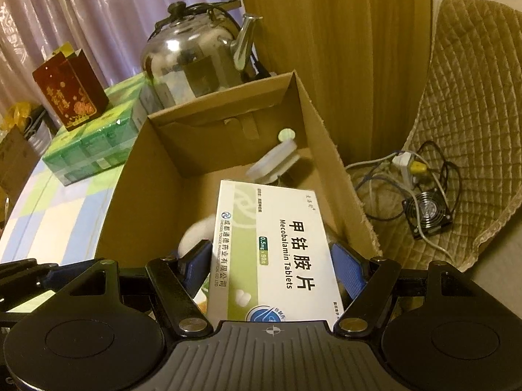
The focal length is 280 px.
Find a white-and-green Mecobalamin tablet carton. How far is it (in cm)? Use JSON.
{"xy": [273, 249], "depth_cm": 12.7}
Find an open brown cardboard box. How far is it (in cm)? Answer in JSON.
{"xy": [144, 191], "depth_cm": 29.8}
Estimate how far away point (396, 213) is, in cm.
65.0
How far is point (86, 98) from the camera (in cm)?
44.2
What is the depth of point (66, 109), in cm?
44.0
